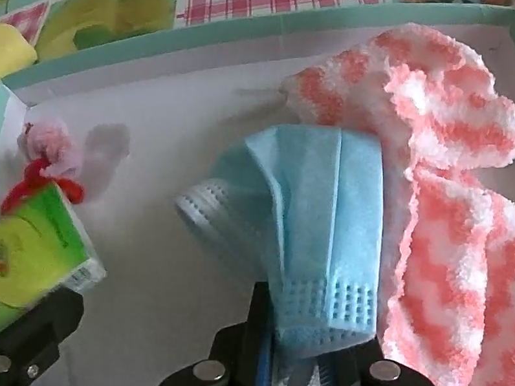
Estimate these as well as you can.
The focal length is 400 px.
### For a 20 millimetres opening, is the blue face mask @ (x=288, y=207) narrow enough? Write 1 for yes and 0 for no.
0

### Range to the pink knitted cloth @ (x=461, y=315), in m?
0.114 metres

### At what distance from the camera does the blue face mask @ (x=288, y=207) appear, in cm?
10.8 centimetres

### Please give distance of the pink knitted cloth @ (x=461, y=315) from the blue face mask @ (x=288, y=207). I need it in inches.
2.6 inches

